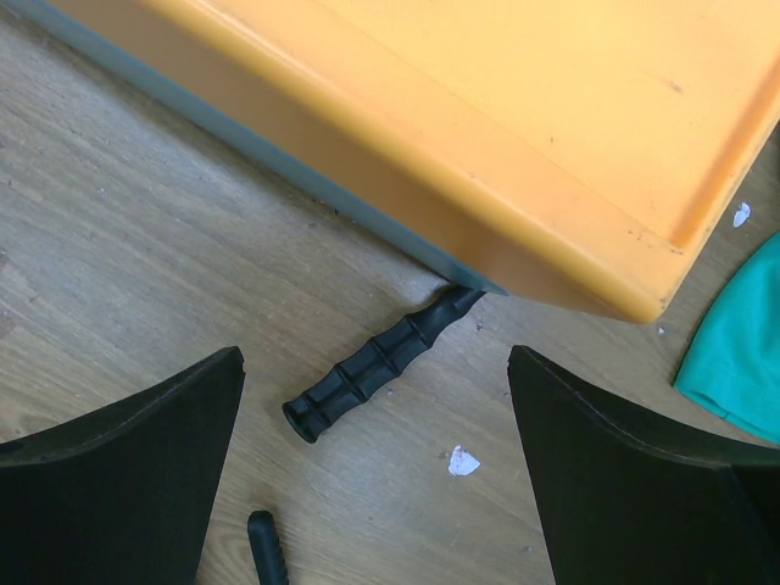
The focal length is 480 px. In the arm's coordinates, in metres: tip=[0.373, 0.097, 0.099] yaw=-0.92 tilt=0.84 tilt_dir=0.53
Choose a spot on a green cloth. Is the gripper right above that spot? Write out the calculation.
Green cloth: at (729, 372)
Spot straight below the gripper: (358, 328)
Offset right in the image ≈ 0.194 m
Offset up in the image ≈ -0.027 m
Image right, in the arm's axes = (cos(yaw), sin(yaw)) = (cos(-0.92), sin(-0.92)) = (0.606, -0.796)
Image up, in the arm's axes = (-sin(yaw), cos(yaw)) = (0.796, 0.606)
Move = offset right · image right + offset up · image up = 0.194 · (0.606, -0.796) + (-0.027) · (0.796, 0.606) = (0.096, -0.171) m
Target = tip + move = (0.373, 0.097) + (0.096, -0.171) = (0.469, -0.074) m
Length of the move = √(0.096² + (-0.171)²) = 0.196 m
Lined up (within 0.02 m)? 0.196 ≥ 0.02, so no
